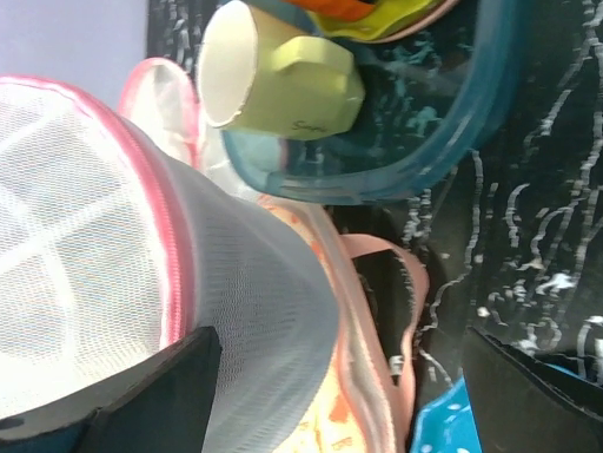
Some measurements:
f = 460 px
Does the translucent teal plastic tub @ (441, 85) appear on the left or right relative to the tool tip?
Right
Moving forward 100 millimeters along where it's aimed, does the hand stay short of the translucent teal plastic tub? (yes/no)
Yes
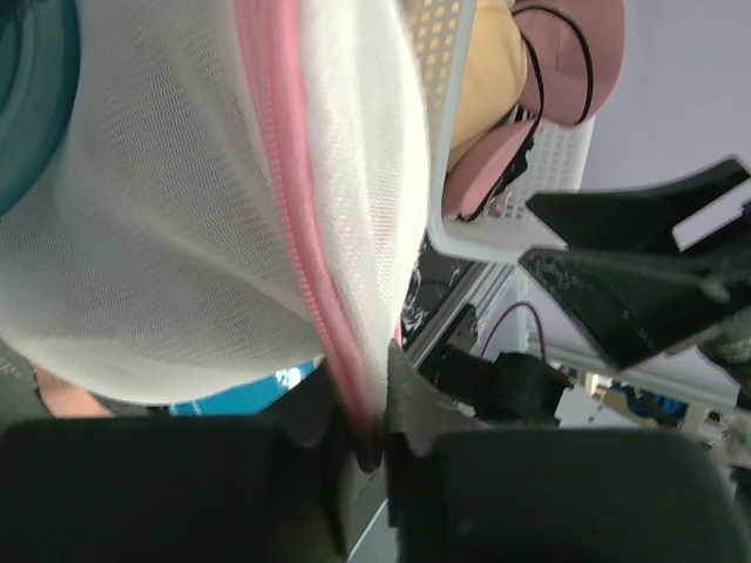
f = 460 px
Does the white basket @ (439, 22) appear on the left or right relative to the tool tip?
Right
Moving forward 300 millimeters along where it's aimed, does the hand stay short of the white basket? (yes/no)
No
